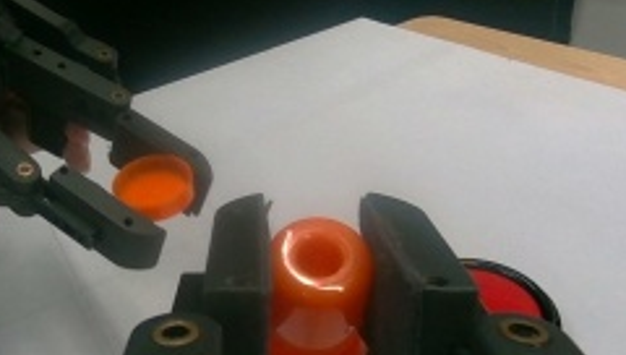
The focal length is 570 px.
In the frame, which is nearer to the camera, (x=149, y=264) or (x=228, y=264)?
(x=228, y=264)

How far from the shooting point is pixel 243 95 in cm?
49.4

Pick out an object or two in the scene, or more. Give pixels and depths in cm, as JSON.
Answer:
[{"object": "small orange bottle", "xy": [316, 301], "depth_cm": 8.2}]

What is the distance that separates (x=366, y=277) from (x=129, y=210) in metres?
0.108

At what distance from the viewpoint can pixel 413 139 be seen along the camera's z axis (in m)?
0.400

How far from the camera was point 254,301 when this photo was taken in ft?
0.219

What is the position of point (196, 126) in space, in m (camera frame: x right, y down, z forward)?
(-0.094, -0.041, 0.455)

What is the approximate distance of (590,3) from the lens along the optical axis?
1.688 meters

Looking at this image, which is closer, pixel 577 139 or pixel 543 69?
pixel 577 139

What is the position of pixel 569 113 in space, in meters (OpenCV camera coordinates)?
(0.176, -0.043, 0.409)

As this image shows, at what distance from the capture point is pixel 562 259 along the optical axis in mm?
284

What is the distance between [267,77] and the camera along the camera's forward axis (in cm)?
52.6

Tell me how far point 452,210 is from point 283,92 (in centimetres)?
21.6

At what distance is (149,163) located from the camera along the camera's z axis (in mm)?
189

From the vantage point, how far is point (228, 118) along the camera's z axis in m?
0.461

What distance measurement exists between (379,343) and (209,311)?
0.027 m

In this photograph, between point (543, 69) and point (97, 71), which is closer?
point (97, 71)

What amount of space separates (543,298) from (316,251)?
0.188 meters
